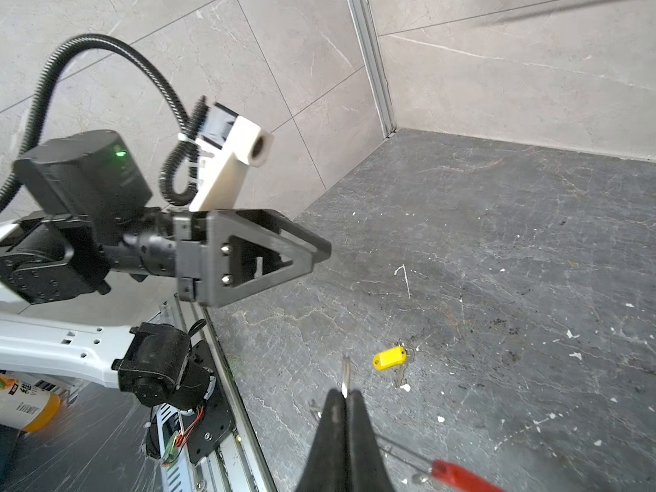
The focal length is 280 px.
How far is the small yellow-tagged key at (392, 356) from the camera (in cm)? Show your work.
Real size ~ 4.9 cm
Opposite edges: (373, 364), (405, 352)
Size in the image = sqrt((405 - 373)**2 + (364 - 352)**2) = 34 px
Distance from the camera = focal length * real size / size in the image = 280 * 4.9 / 34 = 40.4 cm
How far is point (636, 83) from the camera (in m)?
0.431
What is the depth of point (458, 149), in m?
0.671
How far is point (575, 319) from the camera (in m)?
0.343
